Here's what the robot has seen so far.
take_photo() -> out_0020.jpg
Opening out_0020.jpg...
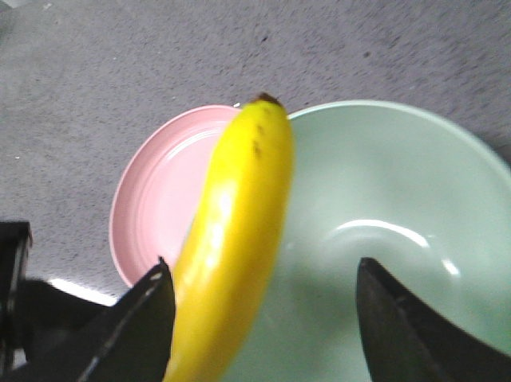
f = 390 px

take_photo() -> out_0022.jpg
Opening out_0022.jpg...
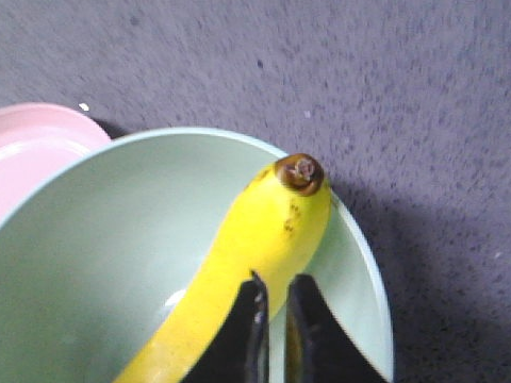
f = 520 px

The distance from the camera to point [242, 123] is 363 mm.
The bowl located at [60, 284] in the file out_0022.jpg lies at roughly 277 mm from the camera.
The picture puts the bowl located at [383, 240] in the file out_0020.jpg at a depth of 276 mm.
